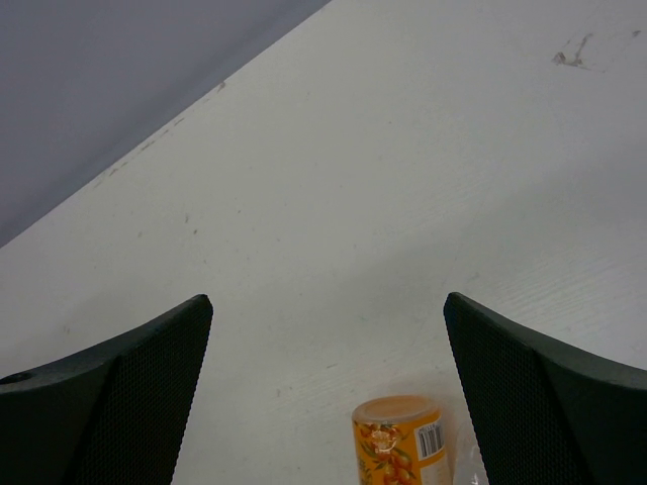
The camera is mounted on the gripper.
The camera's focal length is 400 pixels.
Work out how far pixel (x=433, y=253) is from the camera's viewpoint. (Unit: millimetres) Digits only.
350
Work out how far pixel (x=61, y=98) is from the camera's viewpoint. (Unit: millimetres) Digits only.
548
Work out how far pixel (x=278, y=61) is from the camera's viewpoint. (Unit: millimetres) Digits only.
516
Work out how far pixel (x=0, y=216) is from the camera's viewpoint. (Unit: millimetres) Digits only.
709
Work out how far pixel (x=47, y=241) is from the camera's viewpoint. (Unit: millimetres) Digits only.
667
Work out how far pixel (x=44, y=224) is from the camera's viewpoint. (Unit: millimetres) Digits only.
687
